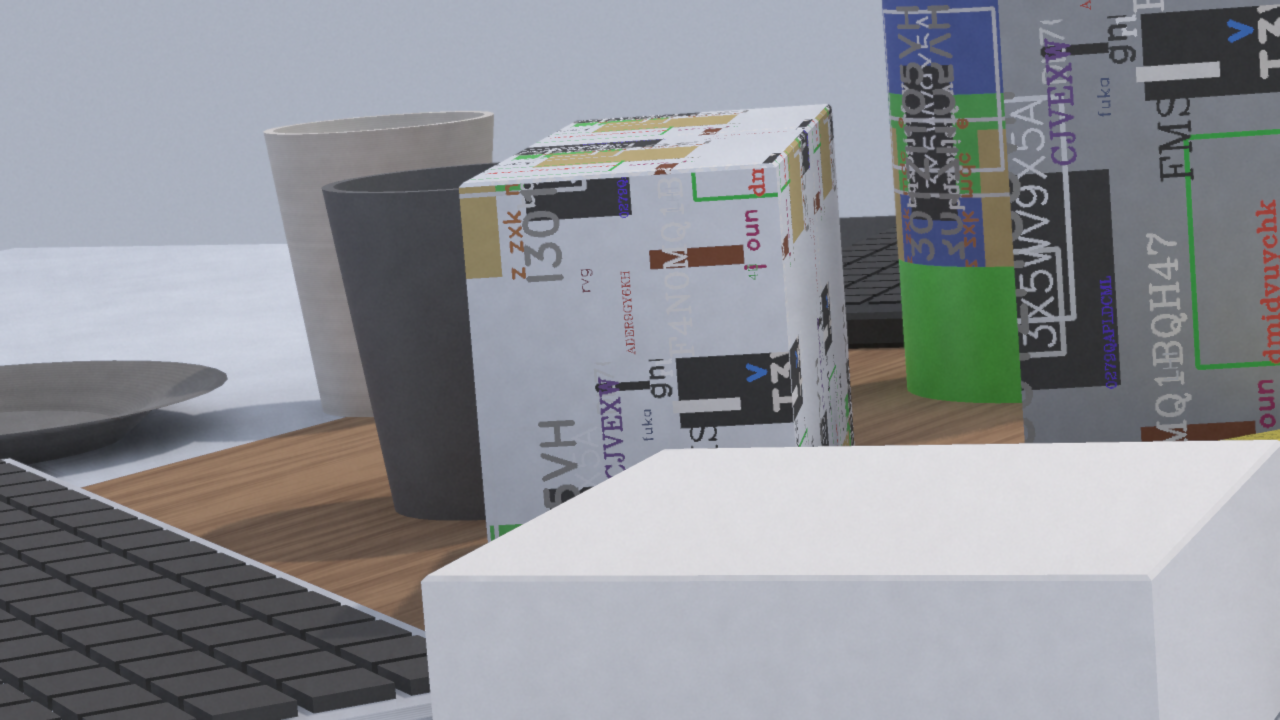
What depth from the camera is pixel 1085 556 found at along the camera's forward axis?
54.1cm

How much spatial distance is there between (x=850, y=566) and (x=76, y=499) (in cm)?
35.3

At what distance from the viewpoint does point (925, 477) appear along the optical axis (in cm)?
62.1

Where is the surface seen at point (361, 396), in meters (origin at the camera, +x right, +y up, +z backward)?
(-0.086, -0.011, -1.070)

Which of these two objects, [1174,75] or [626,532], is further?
[1174,75]

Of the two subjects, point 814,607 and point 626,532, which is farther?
point 626,532

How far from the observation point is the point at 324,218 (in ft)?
3.47

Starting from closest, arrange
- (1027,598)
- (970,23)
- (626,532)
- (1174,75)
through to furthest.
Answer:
1. (1027,598)
2. (626,532)
3. (1174,75)
4. (970,23)

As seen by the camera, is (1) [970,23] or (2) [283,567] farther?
(1) [970,23]

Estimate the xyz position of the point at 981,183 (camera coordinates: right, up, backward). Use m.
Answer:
(0.098, 0.051, -0.997)

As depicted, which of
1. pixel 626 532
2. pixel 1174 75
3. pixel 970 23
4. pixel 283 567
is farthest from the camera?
pixel 970 23

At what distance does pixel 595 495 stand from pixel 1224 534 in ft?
0.38

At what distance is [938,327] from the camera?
101.5 cm

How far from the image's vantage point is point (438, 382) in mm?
872

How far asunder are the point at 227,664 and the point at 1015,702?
18.8 centimetres

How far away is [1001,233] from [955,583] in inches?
18.56

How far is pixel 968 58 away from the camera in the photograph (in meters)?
0.99

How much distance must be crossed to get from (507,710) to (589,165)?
183 millimetres

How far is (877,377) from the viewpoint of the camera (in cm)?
107.4

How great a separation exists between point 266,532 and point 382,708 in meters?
0.27

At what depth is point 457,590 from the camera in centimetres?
56.3

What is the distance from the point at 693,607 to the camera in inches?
21.64

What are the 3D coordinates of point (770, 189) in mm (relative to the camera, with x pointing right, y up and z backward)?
(26, 34, -689)
